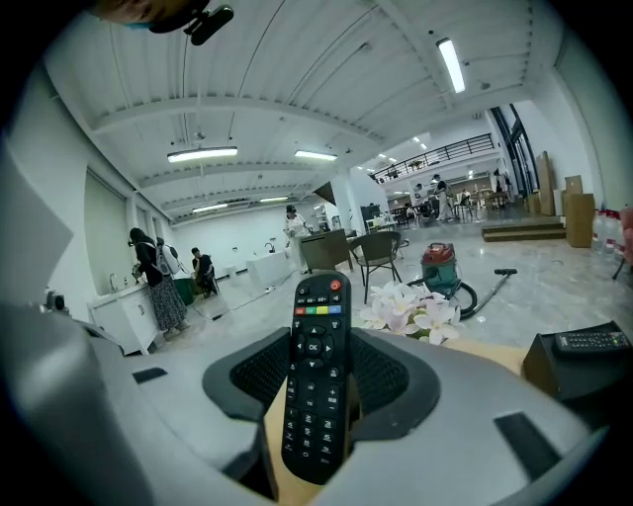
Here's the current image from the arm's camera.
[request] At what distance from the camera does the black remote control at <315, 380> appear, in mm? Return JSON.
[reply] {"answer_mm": 83}
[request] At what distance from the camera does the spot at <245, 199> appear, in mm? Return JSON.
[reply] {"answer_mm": 4939}
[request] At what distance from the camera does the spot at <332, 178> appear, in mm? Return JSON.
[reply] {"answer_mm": 4829}
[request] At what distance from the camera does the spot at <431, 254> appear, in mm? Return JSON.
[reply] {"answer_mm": 1090}
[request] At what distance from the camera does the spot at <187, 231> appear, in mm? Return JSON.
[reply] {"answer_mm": 4340}
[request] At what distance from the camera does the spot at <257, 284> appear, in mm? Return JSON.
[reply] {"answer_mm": 3322}
